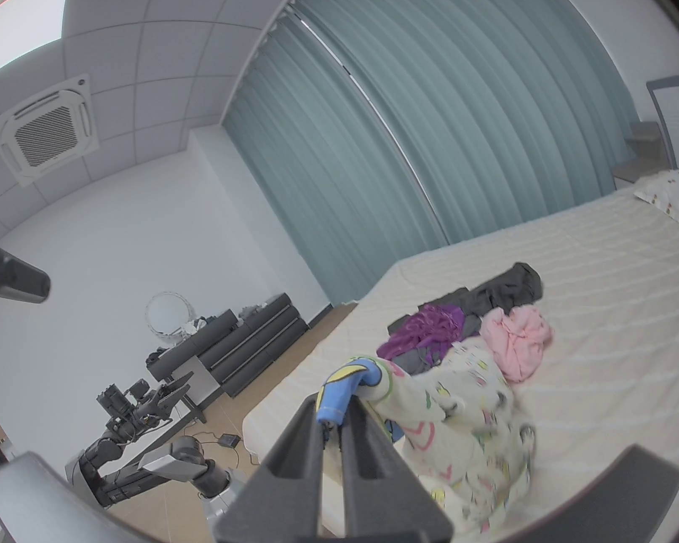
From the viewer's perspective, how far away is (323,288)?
278.8 centimetres

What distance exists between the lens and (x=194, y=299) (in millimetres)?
2095

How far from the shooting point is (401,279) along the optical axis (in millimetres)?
1271

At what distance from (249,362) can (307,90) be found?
2630mm

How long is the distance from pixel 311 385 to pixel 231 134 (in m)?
3.017

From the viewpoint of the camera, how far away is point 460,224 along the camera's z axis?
1.463m

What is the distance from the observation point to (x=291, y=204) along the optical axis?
237.2cm

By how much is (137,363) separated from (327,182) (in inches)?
103.75

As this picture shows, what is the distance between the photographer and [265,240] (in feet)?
8.017

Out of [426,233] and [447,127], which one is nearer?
[447,127]

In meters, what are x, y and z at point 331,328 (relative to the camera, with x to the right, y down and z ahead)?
(-0.082, 0.614, 2.316)

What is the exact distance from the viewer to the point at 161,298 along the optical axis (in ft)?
6.091

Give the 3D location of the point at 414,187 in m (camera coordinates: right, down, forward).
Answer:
(0.560, -0.623, 1.535)

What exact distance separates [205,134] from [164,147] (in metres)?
0.559

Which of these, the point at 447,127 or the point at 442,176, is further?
the point at 442,176

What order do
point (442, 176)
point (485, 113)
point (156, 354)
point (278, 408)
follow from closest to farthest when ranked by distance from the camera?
point (278, 408), point (485, 113), point (442, 176), point (156, 354)

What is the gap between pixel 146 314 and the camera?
5.659 ft

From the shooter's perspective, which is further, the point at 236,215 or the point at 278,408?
the point at 236,215

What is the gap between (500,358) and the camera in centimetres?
38.0

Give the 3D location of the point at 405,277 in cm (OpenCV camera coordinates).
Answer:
(39.3, 3.2, 127.3)

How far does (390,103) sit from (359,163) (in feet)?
1.736

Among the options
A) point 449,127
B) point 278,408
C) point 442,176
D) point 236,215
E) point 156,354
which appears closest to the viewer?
point 278,408

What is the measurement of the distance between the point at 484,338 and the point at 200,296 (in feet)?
8.371
